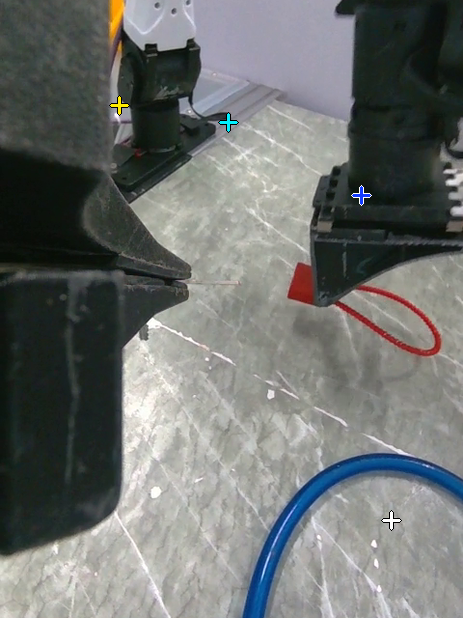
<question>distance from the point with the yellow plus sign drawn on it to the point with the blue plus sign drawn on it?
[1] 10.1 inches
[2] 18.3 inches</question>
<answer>2</answer>
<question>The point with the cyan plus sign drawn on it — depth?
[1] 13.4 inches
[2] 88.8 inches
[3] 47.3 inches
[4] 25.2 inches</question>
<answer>4</answer>
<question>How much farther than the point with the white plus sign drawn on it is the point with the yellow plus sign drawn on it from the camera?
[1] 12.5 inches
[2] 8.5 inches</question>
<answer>1</answer>
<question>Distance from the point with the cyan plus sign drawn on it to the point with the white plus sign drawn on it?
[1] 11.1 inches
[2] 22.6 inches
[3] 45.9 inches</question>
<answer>2</answer>
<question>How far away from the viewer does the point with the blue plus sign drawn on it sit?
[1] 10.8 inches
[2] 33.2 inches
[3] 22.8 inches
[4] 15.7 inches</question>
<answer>1</answer>
